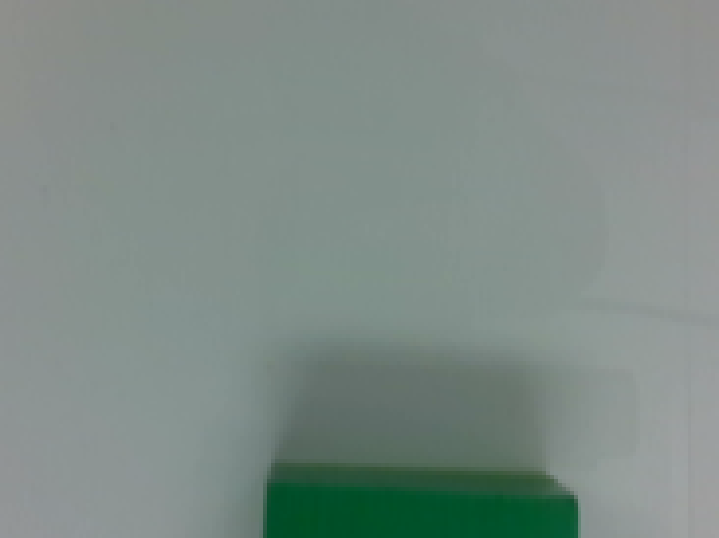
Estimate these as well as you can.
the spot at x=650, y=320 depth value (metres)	0.255
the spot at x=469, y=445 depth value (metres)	0.253
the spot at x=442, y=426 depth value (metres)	0.253
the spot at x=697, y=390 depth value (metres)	0.255
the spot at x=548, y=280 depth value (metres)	0.255
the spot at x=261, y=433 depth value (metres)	0.251
